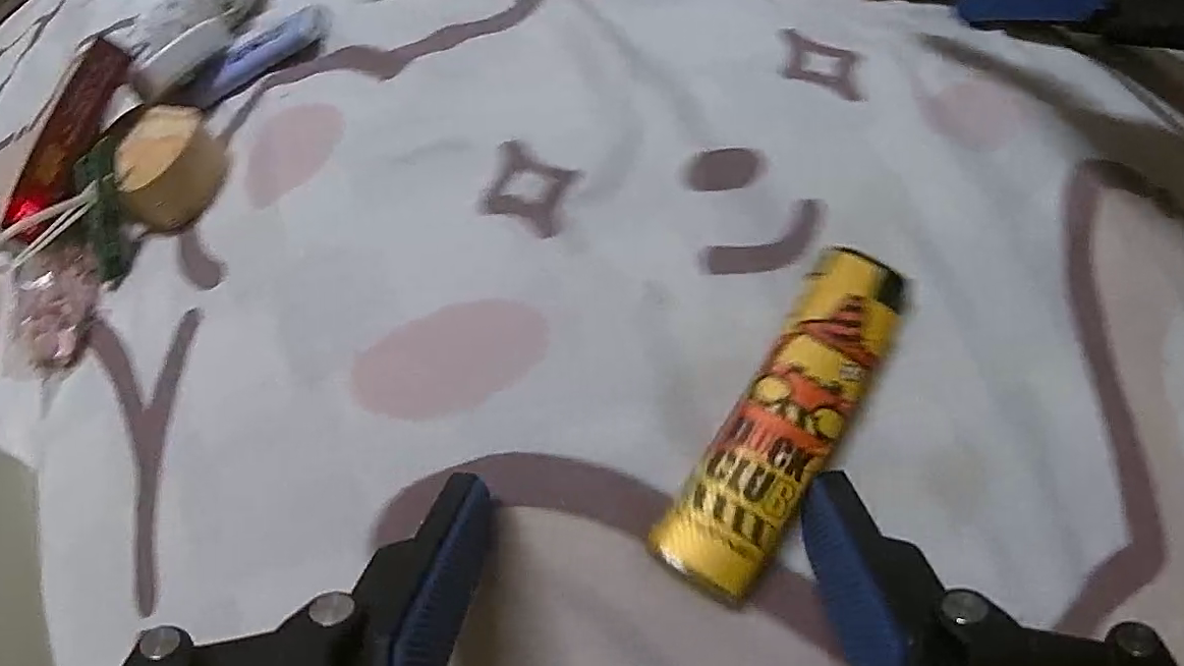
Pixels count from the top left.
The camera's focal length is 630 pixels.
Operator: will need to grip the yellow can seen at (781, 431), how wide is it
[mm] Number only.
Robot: 22
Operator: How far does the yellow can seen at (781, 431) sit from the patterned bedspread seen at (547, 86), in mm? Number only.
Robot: 126
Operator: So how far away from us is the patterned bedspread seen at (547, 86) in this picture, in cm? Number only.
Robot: 18.0
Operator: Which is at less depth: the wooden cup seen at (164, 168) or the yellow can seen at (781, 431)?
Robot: yellow can
